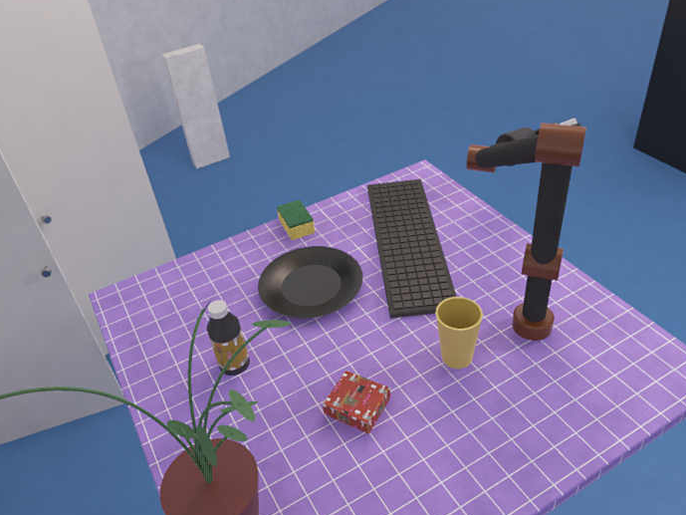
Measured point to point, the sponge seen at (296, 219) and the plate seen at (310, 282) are 0.17 meters apart.
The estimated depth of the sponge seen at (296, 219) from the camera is 1.33 meters.
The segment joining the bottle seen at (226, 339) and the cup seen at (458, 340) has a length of 0.38 meters.
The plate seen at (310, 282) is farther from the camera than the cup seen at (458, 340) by 0.25 meters.
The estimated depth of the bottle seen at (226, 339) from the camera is 1.01 meters.
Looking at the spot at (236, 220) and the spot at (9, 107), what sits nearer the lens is the spot at (9, 107).
